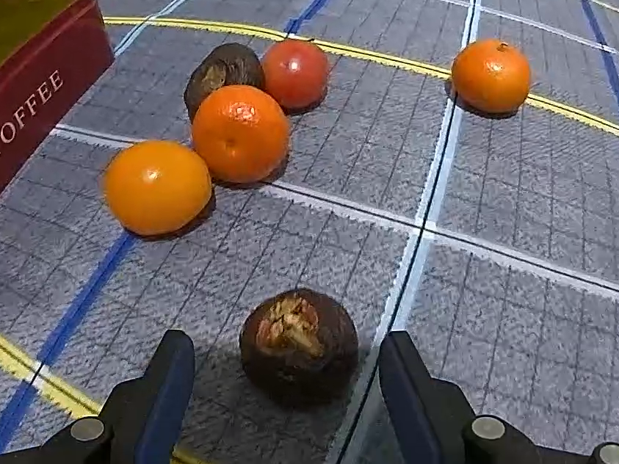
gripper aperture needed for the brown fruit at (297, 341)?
~3.3 centimeters

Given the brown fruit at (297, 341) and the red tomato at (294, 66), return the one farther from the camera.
The red tomato

